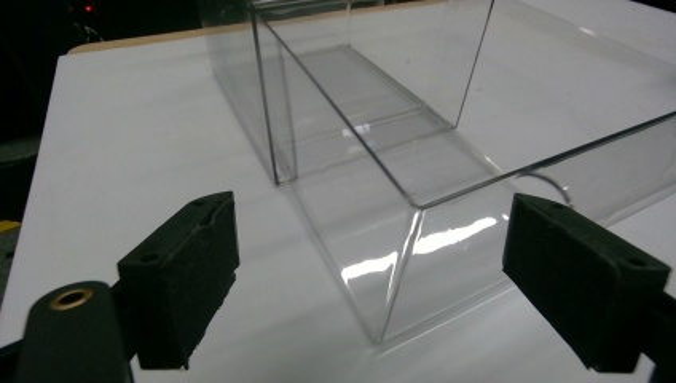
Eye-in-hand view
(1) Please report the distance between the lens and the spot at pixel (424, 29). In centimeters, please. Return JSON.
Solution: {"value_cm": 24.9}
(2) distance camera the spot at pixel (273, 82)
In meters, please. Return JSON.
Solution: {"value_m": 0.176}
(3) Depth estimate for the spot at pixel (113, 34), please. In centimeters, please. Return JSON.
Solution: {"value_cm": 138.3}
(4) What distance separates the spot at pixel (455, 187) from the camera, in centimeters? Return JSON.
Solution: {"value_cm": 23.5}
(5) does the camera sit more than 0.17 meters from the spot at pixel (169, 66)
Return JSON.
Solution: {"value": true}
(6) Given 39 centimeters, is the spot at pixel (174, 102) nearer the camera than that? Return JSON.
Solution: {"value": true}
